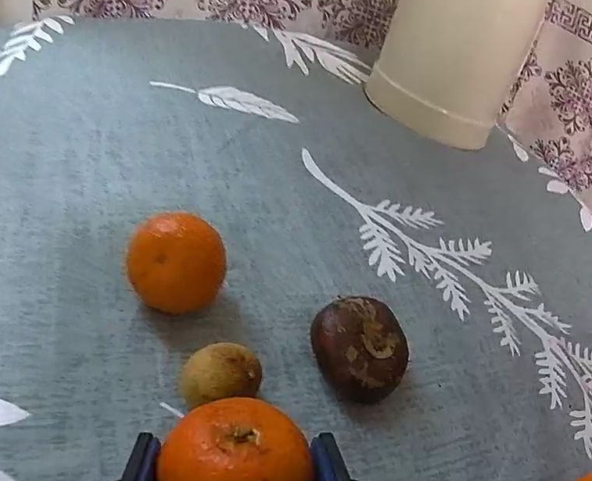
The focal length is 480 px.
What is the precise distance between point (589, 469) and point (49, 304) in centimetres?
25.5

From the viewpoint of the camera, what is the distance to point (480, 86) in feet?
1.238

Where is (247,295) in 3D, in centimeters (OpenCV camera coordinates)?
(-2.1, 2.3, 20.5)

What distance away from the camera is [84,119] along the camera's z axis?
0.926 ft

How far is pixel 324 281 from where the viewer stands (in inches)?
8.81

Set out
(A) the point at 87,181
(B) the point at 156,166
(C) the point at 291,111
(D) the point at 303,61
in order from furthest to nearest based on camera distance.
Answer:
(D) the point at 303,61 → (C) the point at 291,111 → (B) the point at 156,166 → (A) the point at 87,181

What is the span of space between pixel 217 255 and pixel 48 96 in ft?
0.705

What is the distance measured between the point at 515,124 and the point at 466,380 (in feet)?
2.341

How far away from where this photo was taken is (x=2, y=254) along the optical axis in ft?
0.608

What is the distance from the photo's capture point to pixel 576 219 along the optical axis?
1.208 feet

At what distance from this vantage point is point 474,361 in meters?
0.210

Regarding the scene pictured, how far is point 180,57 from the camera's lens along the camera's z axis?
15.39 inches

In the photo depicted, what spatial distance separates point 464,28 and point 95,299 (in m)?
0.339

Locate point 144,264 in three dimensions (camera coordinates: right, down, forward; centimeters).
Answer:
(-5.6, 0.8, 17.2)

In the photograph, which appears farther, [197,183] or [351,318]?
[197,183]

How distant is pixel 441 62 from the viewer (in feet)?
1.216

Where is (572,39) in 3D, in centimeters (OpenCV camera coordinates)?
(46.8, -35.6, 66.5)

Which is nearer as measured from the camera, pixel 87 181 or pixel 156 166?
pixel 87 181

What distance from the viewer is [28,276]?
0.181 metres

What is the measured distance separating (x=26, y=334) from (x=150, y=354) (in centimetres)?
5.0

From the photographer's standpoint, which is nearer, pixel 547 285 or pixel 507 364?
pixel 507 364

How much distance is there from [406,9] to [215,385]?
1.177 feet

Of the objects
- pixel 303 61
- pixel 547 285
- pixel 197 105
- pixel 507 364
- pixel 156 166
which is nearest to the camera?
pixel 507 364
